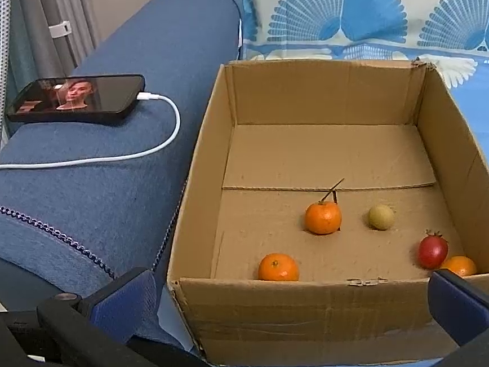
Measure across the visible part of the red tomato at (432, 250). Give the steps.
Actual size ≈ 3.6 cm
Edges: (420, 266), (442, 238)
Size in the image = √((442 - 420)² + (266 - 238)²) = 36 px
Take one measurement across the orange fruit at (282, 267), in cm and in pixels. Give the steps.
Actual size ≈ 3.7 cm
Edges: (258, 267), (297, 267)
Size in the image = 297 - 258 = 39 px
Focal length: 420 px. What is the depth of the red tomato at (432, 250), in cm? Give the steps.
Depth = focal length · actual size / size in the image = 420 · 3.6 / 36 = 42.0 cm
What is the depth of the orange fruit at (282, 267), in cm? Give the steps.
Depth = focal length · actual size / size in the image = 420 · 3.7 / 39 = 39.8 cm
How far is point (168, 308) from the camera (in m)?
0.39
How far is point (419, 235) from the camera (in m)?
0.45
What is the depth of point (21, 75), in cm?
77.3
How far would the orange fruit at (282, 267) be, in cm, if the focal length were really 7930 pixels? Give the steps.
Depth = focal length · actual size / size in the image = 7930 · 3.7 / 39 = 752.3 cm
